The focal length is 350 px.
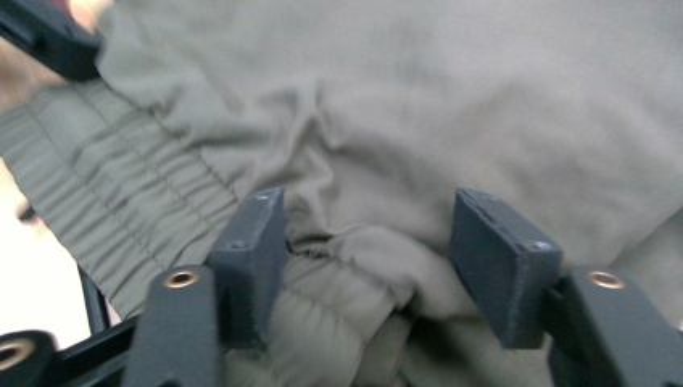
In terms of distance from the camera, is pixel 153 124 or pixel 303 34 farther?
pixel 303 34

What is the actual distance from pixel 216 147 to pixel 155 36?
7.6 centimetres

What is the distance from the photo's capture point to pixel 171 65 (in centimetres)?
14.9

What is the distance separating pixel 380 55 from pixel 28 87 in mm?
153

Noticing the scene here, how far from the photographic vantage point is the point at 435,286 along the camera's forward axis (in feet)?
0.32

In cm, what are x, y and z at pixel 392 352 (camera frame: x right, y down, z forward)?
(1.4, 4.3, 9.6)

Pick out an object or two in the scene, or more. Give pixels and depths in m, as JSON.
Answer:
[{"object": "ribbed waistband", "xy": [105, 202], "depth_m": 0.111}]

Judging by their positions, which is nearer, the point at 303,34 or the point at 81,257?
the point at 81,257

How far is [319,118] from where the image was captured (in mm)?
132

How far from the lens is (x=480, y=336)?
0.313 ft

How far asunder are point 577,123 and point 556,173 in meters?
0.02

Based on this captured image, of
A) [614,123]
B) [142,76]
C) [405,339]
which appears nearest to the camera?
[405,339]

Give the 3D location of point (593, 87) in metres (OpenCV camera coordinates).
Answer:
(0.096, -0.040, 0.132)

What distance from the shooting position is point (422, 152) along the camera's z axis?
0.12 m

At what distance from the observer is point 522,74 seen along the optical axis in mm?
135

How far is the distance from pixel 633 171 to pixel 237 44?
162 millimetres

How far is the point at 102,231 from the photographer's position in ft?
0.34

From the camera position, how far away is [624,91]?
13.1 centimetres
